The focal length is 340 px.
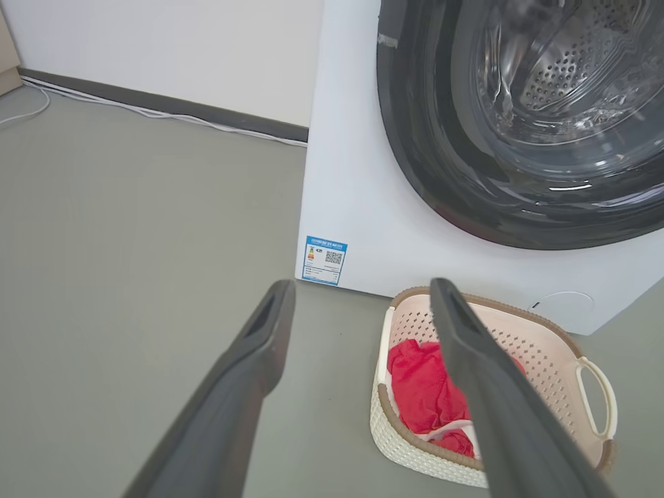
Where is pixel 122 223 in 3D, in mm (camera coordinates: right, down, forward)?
(-428, -54, 730)

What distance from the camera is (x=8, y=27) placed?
0.983 meters

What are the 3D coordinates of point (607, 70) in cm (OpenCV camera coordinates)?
(31.9, -20.8, 34.2)

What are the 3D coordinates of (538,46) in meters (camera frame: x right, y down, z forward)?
(0.230, -0.227, 0.339)

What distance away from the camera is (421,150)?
0.394 metres

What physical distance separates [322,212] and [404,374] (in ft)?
0.954

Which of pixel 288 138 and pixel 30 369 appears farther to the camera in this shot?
pixel 288 138

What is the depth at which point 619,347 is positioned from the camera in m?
0.638

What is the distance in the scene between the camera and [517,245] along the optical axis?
0.463m

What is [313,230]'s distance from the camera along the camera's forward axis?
0.547 meters

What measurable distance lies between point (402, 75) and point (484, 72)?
4.09 inches

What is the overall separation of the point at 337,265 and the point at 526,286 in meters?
0.335

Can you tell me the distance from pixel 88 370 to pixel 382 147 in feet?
1.734

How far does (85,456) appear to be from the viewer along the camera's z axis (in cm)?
44.6

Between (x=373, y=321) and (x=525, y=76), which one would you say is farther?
(x=373, y=321)

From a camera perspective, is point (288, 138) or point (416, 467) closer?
point (416, 467)

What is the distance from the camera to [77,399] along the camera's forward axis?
49.2 cm

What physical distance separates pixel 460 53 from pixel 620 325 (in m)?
0.727

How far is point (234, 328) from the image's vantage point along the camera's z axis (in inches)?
23.26

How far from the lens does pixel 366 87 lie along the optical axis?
0.375m

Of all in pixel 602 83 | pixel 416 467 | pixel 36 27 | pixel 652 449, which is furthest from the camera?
pixel 36 27

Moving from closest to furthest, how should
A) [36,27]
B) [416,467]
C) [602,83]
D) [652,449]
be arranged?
[602,83], [416,467], [652,449], [36,27]

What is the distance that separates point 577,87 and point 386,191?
0.266 meters
